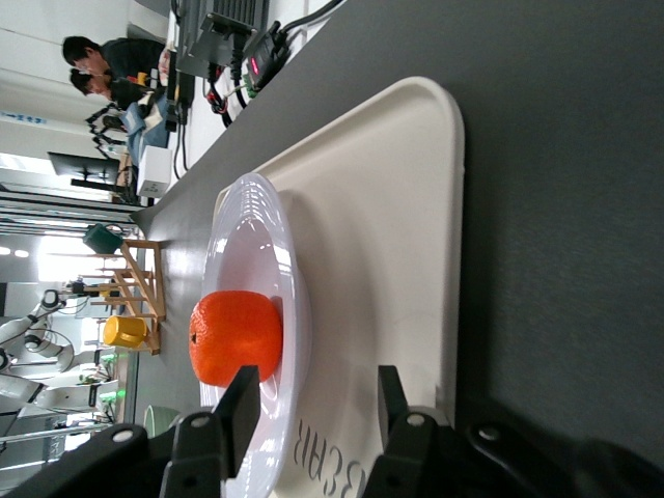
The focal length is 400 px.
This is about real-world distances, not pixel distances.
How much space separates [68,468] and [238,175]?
0.369 metres

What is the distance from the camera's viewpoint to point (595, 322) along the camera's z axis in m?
0.111

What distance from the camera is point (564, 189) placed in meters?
0.121

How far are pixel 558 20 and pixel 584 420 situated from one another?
0.122 m

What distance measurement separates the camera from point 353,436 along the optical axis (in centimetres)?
20.4

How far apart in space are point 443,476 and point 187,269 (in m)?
0.610

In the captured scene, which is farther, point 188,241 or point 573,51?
point 188,241

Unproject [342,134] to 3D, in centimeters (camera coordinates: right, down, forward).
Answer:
(0.4, -6.7, 23.2)

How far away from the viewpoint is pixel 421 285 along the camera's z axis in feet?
0.554

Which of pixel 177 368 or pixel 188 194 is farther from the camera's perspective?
pixel 188 194

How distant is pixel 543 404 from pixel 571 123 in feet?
0.282

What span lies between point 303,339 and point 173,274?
0.622 m

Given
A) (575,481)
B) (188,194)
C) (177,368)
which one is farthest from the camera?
(188,194)

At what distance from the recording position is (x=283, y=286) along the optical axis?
0.672ft

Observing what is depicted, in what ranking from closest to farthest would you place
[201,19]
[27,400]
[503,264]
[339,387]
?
[503,264] → [339,387] → [201,19] → [27,400]

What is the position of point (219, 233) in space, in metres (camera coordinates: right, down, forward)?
(-0.099, -0.014, 0.344)

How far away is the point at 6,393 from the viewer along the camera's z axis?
7.483ft

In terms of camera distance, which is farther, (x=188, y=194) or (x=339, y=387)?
(x=188, y=194)

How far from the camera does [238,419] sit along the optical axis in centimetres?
13.3

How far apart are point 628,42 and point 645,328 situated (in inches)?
3.03

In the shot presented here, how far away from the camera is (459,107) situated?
16.0cm

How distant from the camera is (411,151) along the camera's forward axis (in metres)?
0.181

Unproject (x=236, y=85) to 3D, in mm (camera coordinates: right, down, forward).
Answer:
(-112, -186, 451)
